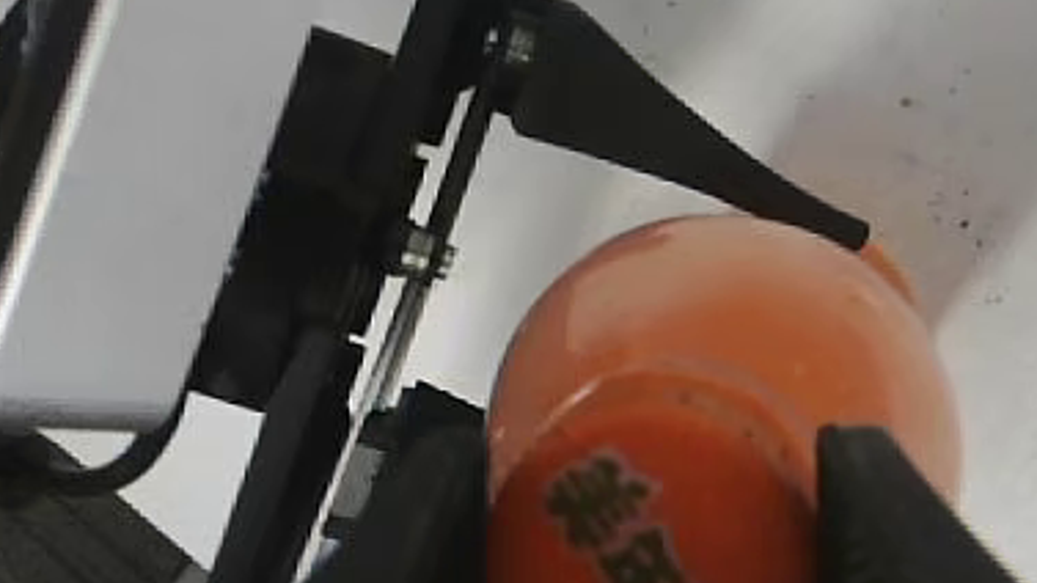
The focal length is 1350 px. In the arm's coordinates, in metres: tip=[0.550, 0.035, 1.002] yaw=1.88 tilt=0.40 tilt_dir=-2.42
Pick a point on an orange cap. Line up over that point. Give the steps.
Orange cap: at (658, 578)
Going straight down, the gripper lands at: (656, 538)
Gap right in the image: about 0.002 m
Gap up in the image: about -0.002 m
Image right, in the arm's axes = (cos(yaw), sin(yaw)) = (cos(1.88), sin(1.88)) = (-0.304, 0.953)
Image up, in the arm's axes = (-sin(yaw), cos(yaw)) = (-0.953, -0.304)
Move = gap right * image right + gap up * image up = 0.002 * (-0.304, 0.953) + (-0.002) * (-0.953, -0.304) = (0.001, 0.003) m
Goal = tip + move = (0.550, 0.035) + (0.001, 0.003) = (0.551, 0.038) m
Distance to move = sqrt(0.001^2 + 0.003^2) = 0.003 m
Already lined up (within 0.02 m)? 0.003 < 0.02, so yes
